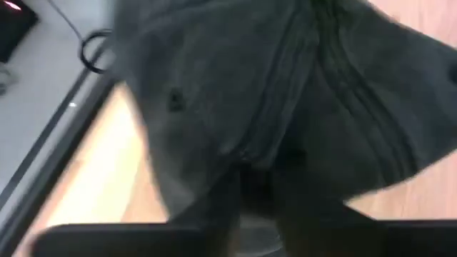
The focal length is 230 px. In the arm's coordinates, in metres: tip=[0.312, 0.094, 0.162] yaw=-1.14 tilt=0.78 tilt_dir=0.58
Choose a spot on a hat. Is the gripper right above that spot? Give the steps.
Hat: at (285, 107)
Spot straight below the gripper: (251, 170)
Gap right in the picture: about 0.016 m
Gap up in the picture: about 0.021 m
Picture right, in the arm's axes = (cos(yaw), sin(yaw)) = (cos(-1.14), sin(-1.14)) = (0.418, -0.909)
Picture up, in the arm's axes = (-sin(yaw), cos(yaw)) = (0.909, 0.418)
Move = gap right * picture right + gap up * picture up = 0.016 * (0.418, -0.909) + 0.021 * (0.909, 0.418) = (0.026, -0.006) m
Target = tip + move = (0.312, 0.094) + (0.026, -0.006) = (0.338, 0.088) m
Length of the move = sqrt(0.026^2 + (-0.006)^2) = 0.027 m
Lined up (within 0.02 m)? 0.027 >= 0.02, so no
